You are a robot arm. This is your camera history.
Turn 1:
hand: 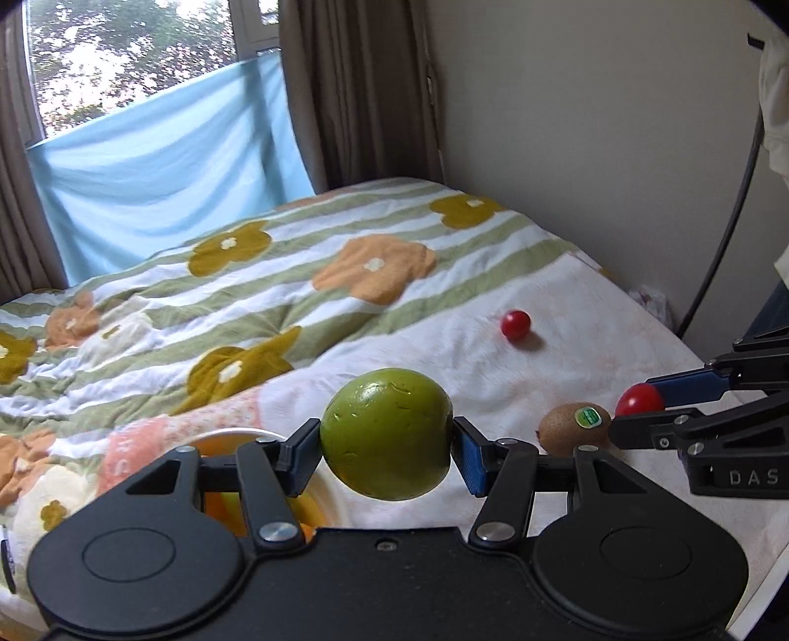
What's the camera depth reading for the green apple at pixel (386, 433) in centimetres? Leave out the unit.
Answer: 12.3
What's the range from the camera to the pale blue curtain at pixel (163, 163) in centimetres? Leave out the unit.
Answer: 110.3
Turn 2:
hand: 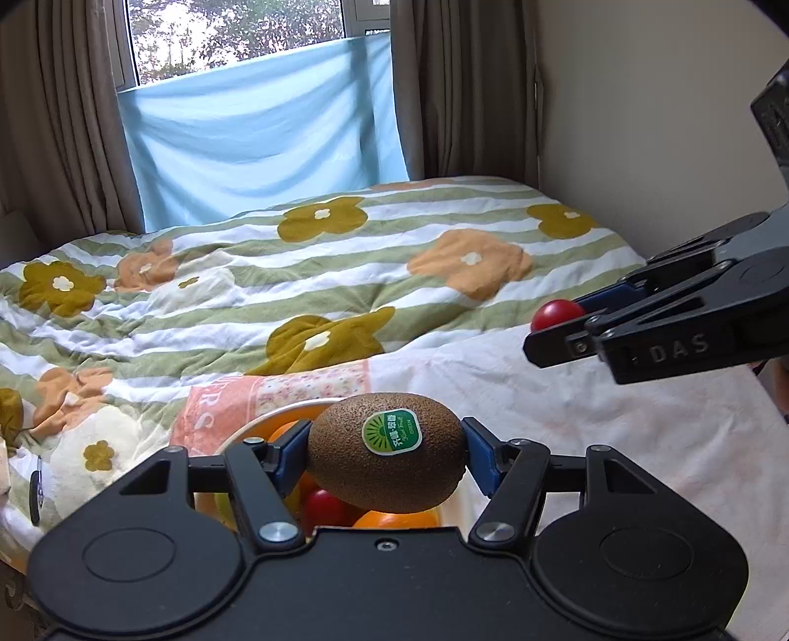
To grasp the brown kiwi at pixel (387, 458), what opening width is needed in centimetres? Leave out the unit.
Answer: 5.9
